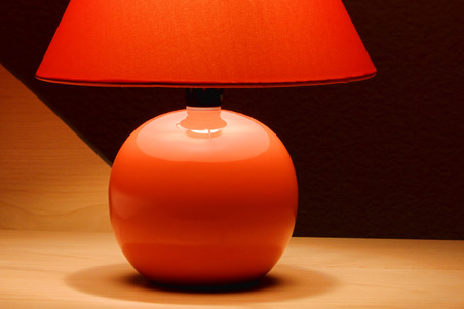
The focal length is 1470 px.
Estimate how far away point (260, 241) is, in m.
1.050
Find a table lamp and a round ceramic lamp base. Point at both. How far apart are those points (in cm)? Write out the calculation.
Table lamp: pixel (205, 40), depth ≈ 97.5 cm
Round ceramic lamp base: pixel (203, 198), depth ≈ 103.6 cm
Gap in the image plane ≈ 11.0 cm
Depth gap = 103.6 − 97.5 = 6.1 cm
Total distance = √(gap in the image plane² + depth gap²) = √(11.0² + 6.1²) = 12.6 cm
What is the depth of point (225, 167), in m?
1.039
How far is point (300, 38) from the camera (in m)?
0.989
